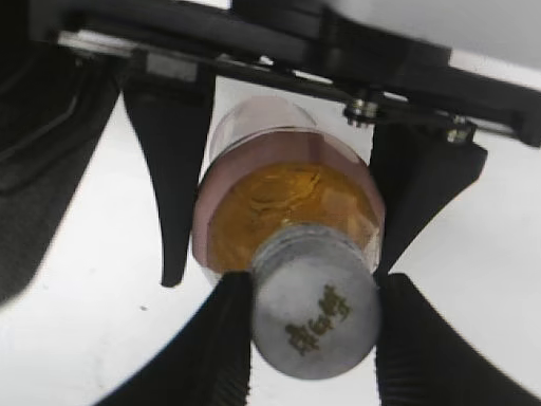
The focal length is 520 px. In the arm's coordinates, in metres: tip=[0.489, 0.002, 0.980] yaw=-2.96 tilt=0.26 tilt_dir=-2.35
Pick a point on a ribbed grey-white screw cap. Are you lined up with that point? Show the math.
Ribbed grey-white screw cap: at (316, 311)
Going straight down, the gripper lands at: (316, 315)
Offset right in the picture: about -0.003 m
Offset up in the picture: about 0.007 m
Picture right, in the arm's axes = (cos(yaw), sin(yaw)) = (cos(-2.96), sin(-2.96)) = (-0.984, -0.181)
Picture up, in the arm's axes = (-sin(yaw), cos(yaw)) = (0.181, -0.984)
Move = offset right * picture right + offset up * picture up = -0.003 * (-0.984, -0.181) + 0.007 * (0.181, -0.984) = (0.004, -0.006) m
Target = tip + move = (0.489, 0.002) + (0.004, -0.006) = (0.493, -0.004) m
Distance to move = sqrt(0.004^2 + (-0.006)^2) = 0.007 m
Lined up (within 0.02 m)? 0.007 < 0.02, so yes
